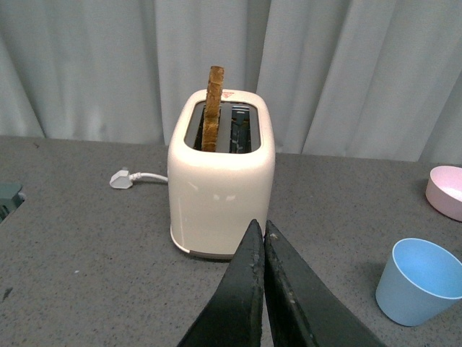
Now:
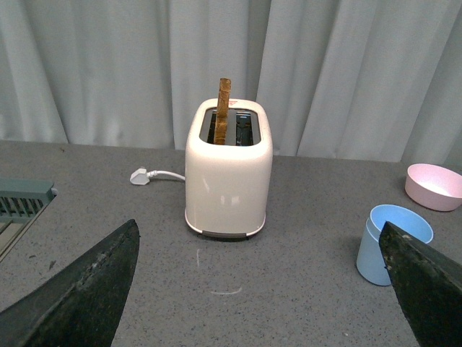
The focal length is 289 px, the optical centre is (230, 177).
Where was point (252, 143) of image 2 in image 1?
[249, 148]
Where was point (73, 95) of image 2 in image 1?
[47, 82]
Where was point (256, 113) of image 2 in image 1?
[256, 108]
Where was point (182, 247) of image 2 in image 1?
[166, 269]
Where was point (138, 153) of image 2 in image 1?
[122, 150]
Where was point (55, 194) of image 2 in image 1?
[23, 200]
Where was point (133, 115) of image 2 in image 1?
[116, 106]
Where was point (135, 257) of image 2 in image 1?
on the gripper
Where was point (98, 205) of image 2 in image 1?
[71, 214]
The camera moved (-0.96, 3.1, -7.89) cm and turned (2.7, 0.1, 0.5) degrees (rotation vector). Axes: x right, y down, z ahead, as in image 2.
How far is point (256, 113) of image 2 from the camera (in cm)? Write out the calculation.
In image 1: (256, 108)
Lens distortion: small
With the camera's turn undone = (256, 108) rotated by (-2.7, -0.1, -0.5) degrees = (255, 122)
Disparity in y = 122 - 113 = 9 px, too small to triangulate
Depth ≈ 50.0 cm
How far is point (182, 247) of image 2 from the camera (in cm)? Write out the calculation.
In image 1: (166, 269)
Lens distortion: small
With the camera's turn undone = (166, 269) rotated by (-2.7, -0.1, -0.5) degrees = (165, 285)
Disparity in y = 285 - 247 = 38 px
Pixels from centre = 285 - 177 = 108 px
Depth = (focal length × move down - pixels from centre × move ahead) / disparity = (289 × 3.1 - 108 × (-7.89)) / 38 = (895.9 - (-852.12)) / 38 = 1748.02 / 38 = 46.0 cm
